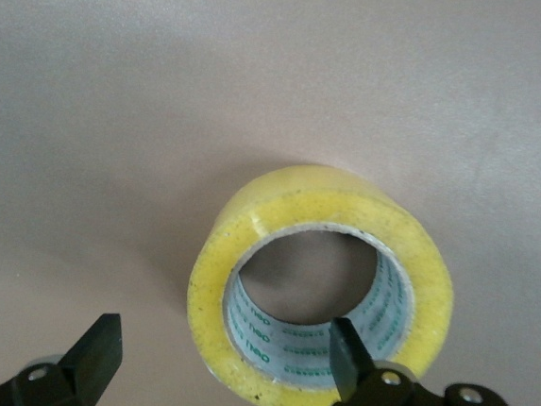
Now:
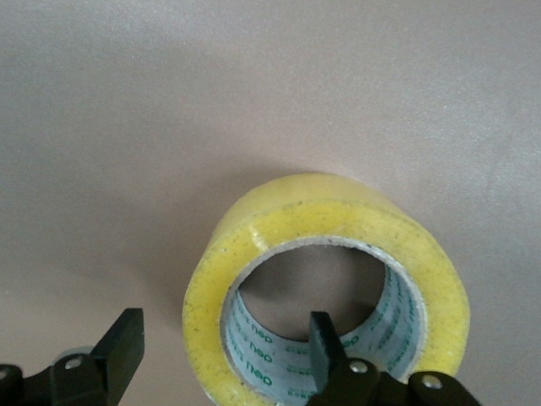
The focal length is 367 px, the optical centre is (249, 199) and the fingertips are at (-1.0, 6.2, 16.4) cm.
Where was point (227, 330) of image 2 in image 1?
[229, 310]
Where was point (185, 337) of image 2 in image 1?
[189, 315]
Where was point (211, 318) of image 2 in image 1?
[214, 298]
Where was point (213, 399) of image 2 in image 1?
[215, 374]
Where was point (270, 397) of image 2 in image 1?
[268, 372]
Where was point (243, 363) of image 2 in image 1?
[243, 341]
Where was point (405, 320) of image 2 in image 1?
[394, 303]
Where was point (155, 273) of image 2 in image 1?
[159, 257]
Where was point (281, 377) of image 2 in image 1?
[278, 355]
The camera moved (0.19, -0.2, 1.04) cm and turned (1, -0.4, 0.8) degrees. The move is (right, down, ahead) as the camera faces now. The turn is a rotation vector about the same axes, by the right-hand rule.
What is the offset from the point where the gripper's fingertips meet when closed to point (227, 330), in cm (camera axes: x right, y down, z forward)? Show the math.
Match in image 1: (229, 310)
Lens distortion: small, but the shift is too small to rely on once the turn is undone
Depth by eye ≈ 15.2 cm
Right of the camera = (x - centre x) · depth / focal length = (227 - 249) · 15.2 / 367 = -0.9 cm
Down from the camera = (y - centre y) · depth / focal length = (330 - 199) · 15.2 / 367 = 5.4 cm
From the fingertips = (right, down, depth) - fingertips = (-0.9, 5.4, 15.2) - (-1.0, 6.2, 16.4) = (0.1, -0.8, -1.2) cm
Would closing now pinch that exact spot? yes
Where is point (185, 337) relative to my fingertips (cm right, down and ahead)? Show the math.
Match in image 1: (189, 315)
Lens distortion: small
With the camera's turn undone = (189, 315) rotated by (-1, 0.4, -0.8) degrees = (193, 323)
Parallax in y = 323 - 337 = -14 px
Pixels from centre = 323 - 199 = 124 px
Depth = (focal length · move down - pixels from centre · move ahead) / parallax = (367 · (-0.2) - 124 · 1.04) / (-14) = (-73.4 - 128.96) / (-14) = -202.36 / (-14) = 14.5 cm
Right of the camera = (x - centre x) · depth / focal length = (185 - 249) · 14.5 / 367 = -2.5 cm
Down from the camera = (y - centre y) · depth / focal length = (337 - 199) · 14.5 / 367 = 5.5 cm
From the fingertips = (right, down, depth) - fingertips = (-2.5, 5.5, 14.5) - (-1.0, 6.2, 16.4) = (-1.5, -0.7, -1.9) cm
Would closing now pinch that exact spot? yes
